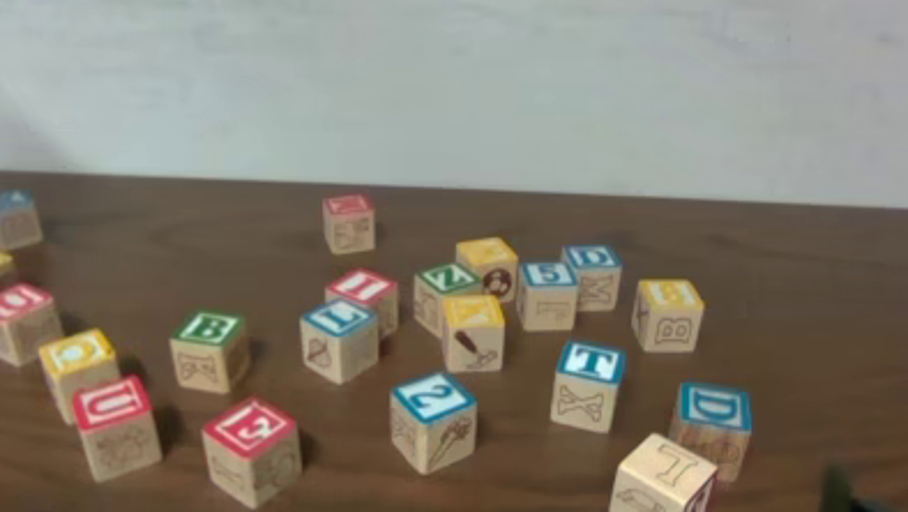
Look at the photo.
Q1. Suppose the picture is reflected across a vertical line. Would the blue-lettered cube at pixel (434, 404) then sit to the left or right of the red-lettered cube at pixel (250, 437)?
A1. Left.

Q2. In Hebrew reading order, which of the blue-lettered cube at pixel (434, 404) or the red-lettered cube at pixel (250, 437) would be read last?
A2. The red-lettered cube.

